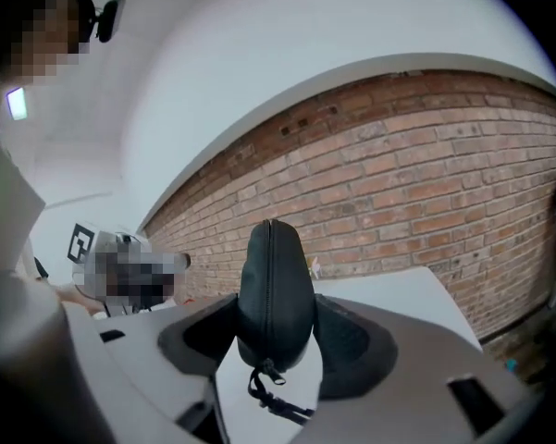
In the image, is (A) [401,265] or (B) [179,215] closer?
(A) [401,265]

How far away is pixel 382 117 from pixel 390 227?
14.53 inches

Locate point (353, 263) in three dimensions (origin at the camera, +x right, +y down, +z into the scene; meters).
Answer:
(0.291, 0.157, 0.485)

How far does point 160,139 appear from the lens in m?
0.668

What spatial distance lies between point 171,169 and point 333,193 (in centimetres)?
84.3

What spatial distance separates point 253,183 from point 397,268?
67.7 cm

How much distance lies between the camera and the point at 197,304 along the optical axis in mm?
77

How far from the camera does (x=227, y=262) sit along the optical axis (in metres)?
0.805

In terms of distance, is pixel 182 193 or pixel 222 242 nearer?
pixel 222 242

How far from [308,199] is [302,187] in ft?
0.164

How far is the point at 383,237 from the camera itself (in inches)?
16.58

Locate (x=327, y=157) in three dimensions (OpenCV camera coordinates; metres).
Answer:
(0.172, -0.226, 0.453)

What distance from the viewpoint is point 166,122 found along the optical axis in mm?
612

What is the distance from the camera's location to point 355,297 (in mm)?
391

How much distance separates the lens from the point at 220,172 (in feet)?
2.228

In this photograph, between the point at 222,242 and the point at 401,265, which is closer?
the point at 401,265

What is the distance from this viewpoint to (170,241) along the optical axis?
115.0cm

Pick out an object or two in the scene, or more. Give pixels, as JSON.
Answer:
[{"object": "case", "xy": [275, 284]}]
